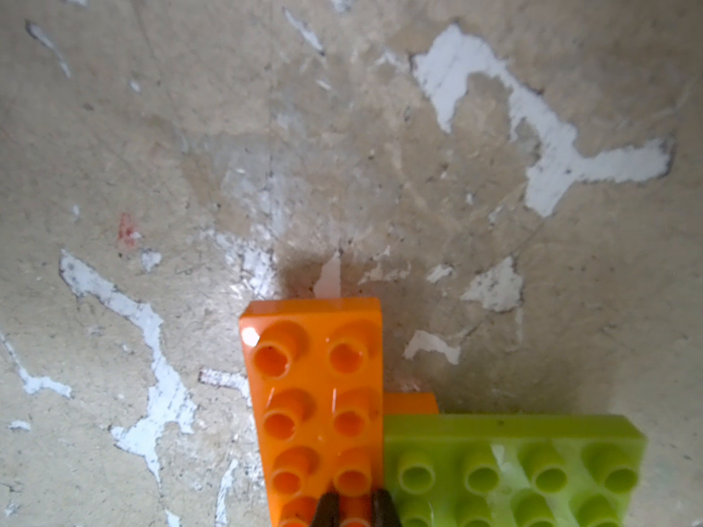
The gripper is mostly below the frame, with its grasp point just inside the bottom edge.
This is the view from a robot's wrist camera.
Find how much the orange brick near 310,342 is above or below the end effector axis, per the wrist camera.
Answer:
Up 1.8 in.
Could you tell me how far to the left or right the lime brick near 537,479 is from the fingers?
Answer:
Right 1.8 in.
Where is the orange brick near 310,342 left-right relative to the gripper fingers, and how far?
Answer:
Left 0.4 in.
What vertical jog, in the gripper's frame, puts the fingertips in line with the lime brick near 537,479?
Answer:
Up 0.5 in.
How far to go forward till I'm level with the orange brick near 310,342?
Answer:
0.2 in.
